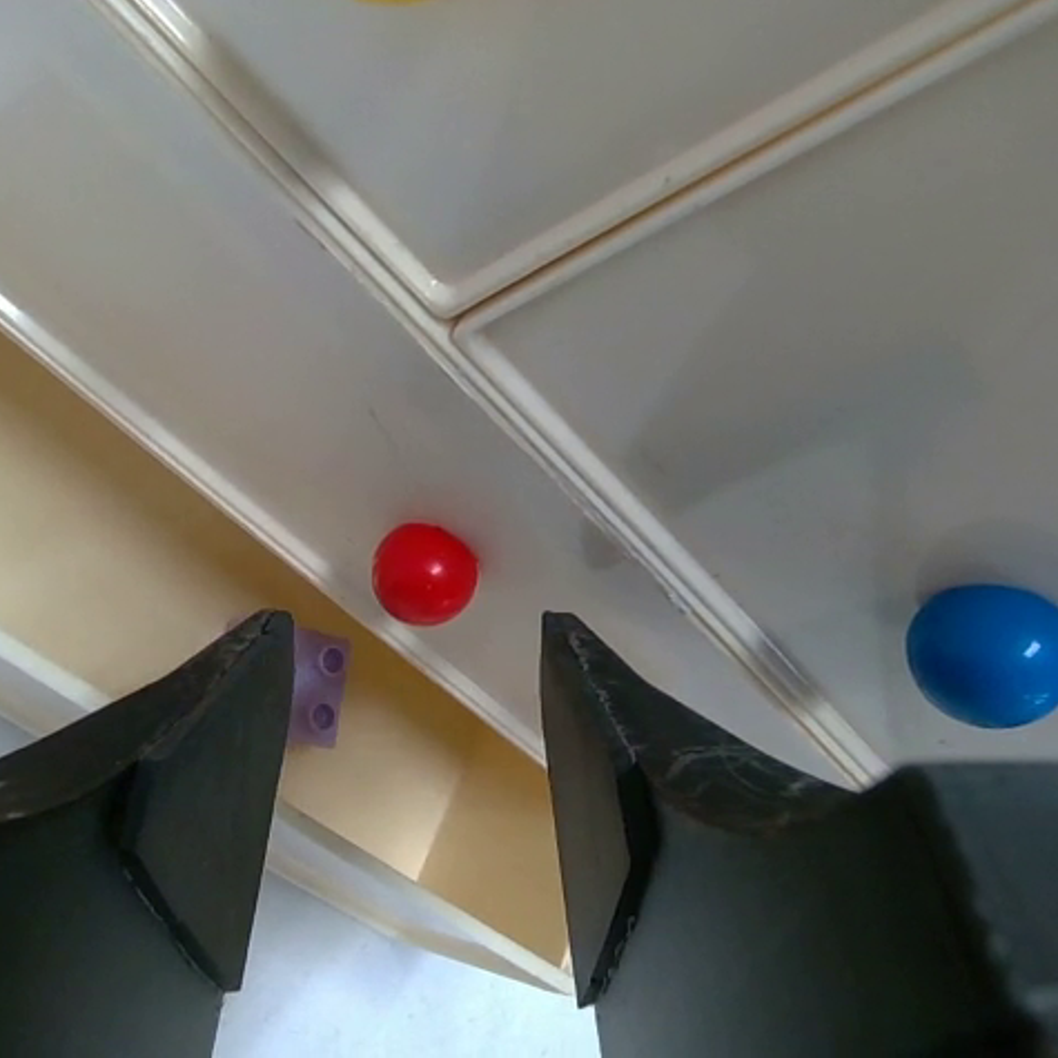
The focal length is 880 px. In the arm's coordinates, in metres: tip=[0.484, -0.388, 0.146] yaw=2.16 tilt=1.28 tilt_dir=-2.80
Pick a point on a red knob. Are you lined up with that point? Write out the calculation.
Red knob: at (422, 573)
Going straight down, the gripper lands at: (147, 693)
Gap right in the picture ≈ 0.002 m
Gap up in the picture ≈ 0.010 m
Picture right, in the arm's axes = (cos(yaw), sin(yaw)) = (cos(2.16), sin(2.16)) = (-0.556, 0.831)
Picture up, in the arm's axes = (-sin(yaw), cos(yaw)) = (-0.831, -0.556)
Move = gap right × picture right + gap up × picture up = 0.002 × (-0.556, 0.831) + 0.010 × (-0.831, -0.556) = (-0.009, -0.004) m
New position = tip + move = (0.484, -0.388) + (-0.009, -0.004) = (0.475, -0.392) m
Length of the move = √((-0.009)² + (-0.004)²) = 0.010 m
Lined up (within 0.02 m)? 0.010 < 0.02, so yes
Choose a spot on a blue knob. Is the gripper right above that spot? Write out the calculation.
Blue knob: at (994, 653)
Going straight down, the gripper lands at: (147, 693)
Gap right in the picture ≈ 0.034 m
Gap up in the picture ≈ -0.011 m (measured parallel to the ground, though from here the point appears above the landing spot)
Picture right, in the arm's axes = (cos(yaw), sin(yaw)) = (cos(2.16), sin(2.16)) = (-0.556, 0.831)
Picture up, in the arm's axes = (-sin(yaw), cos(yaw)) = (-0.831, -0.556)
Move = gap right × picture right + gap up × picture up = 0.034 × (-0.556, 0.831) + (-0.011) × (-0.831, -0.556) = (-0.010, 0.034) m
New position = tip + move = (0.484, -0.388) + (-0.010, 0.034) = (0.474, -0.354) m
Length of the move = √((-0.010)² + 0.034²) = 0.035 m
Lined up (within 0.02 m)? 0.035 ≥ 0.02, so no
